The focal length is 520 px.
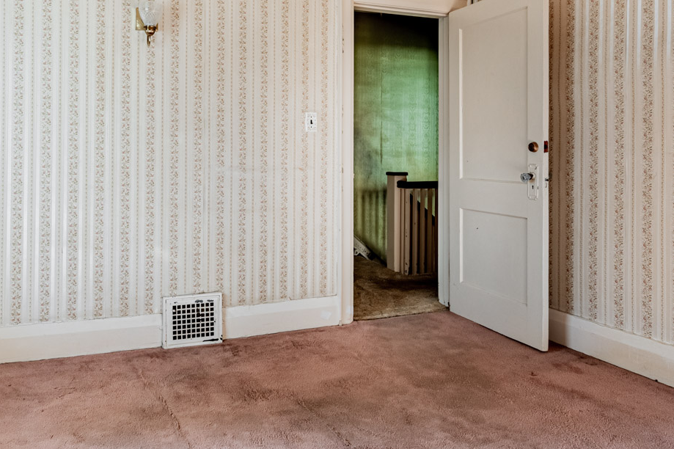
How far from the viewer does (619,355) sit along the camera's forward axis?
10.3ft

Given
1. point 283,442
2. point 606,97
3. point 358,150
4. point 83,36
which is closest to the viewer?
point 283,442

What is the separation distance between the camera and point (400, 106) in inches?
226

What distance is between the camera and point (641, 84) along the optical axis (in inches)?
114

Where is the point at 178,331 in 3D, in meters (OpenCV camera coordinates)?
(-0.93, 0.60, 3.01)

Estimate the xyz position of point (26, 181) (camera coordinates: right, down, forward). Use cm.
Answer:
(-165, -22, 252)

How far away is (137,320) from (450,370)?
1.69m

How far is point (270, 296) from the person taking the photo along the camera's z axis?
332 cm

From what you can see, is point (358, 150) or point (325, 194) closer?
point (325, 194)

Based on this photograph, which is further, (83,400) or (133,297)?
(133,297)

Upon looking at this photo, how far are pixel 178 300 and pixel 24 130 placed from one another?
1.28 meters

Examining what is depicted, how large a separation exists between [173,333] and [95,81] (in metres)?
1.49

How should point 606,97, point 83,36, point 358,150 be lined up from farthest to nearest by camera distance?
point 358,150 → point 606,97 → point 83,36

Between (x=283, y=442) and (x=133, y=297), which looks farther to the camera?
(x=133, y=297)

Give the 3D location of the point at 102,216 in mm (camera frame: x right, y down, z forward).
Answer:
(-1312, -41, 2735)

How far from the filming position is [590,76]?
3113 mm

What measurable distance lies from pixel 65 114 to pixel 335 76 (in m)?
1.68

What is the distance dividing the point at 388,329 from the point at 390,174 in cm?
202

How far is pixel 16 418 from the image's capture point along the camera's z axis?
209 cm

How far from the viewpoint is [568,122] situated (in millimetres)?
3265

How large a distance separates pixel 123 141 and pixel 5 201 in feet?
2.25

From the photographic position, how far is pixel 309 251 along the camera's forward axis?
341 centimetres

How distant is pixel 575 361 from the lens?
3.17 metres
